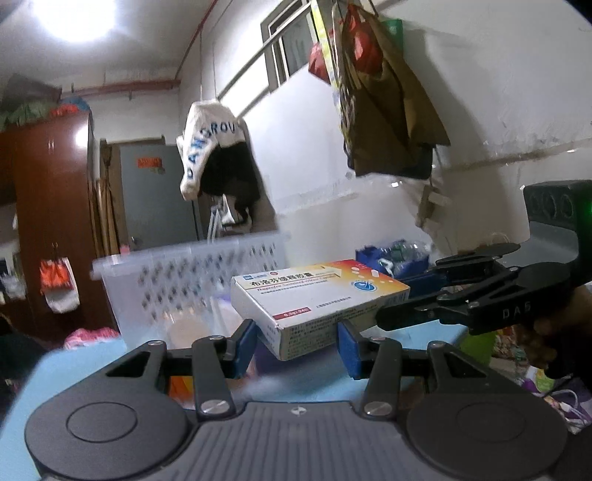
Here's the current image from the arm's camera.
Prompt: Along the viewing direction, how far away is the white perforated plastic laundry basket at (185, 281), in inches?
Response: 11.9 inches.

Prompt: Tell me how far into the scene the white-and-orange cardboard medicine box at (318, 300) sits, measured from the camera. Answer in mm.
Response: 171 millimeters.

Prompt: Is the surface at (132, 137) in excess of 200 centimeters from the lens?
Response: Yes.

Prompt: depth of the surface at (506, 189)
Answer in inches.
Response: 22.7 inches.

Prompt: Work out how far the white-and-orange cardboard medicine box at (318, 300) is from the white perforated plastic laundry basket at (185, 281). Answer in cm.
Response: 19.3 centimeters.

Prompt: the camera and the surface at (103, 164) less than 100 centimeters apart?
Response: No.

